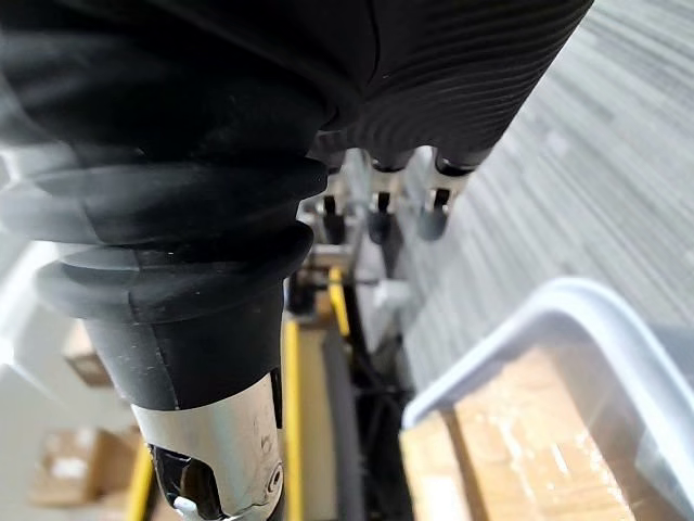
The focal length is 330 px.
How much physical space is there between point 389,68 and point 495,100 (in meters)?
0.030

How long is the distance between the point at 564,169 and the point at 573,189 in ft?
0.174

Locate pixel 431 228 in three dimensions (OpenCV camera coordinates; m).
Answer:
(0.046, -0.023, 0.164)

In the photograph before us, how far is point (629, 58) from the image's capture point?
0.621 meters

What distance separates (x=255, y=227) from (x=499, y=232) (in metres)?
1.025

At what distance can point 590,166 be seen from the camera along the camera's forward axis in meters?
0.702

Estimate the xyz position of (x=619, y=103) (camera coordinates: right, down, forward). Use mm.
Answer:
(552, -337, 644)

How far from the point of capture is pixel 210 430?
6.8cm

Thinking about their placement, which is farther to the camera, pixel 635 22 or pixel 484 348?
pixel 635 22

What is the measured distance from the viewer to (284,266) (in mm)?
61

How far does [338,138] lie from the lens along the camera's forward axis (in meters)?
0.090

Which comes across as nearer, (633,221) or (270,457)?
(270,457)

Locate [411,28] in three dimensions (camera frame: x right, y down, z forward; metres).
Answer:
(0.011, -0.037, 0.049)

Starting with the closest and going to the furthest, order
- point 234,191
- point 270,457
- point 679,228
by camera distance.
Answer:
point 234,191, point 270,457, point 679,228

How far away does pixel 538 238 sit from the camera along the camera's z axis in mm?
829

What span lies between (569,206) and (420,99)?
2.800 ft

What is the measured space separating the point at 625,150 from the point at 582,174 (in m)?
0.089

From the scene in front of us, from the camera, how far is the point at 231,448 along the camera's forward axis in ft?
0.237

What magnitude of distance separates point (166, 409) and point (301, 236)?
43 mm

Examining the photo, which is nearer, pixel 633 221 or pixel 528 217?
pixel 633 221

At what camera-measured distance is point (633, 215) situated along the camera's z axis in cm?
62.3

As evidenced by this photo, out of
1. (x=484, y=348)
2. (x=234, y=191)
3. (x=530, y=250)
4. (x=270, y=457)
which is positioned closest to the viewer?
(x=234, y=191)

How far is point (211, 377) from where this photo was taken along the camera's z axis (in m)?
0.063
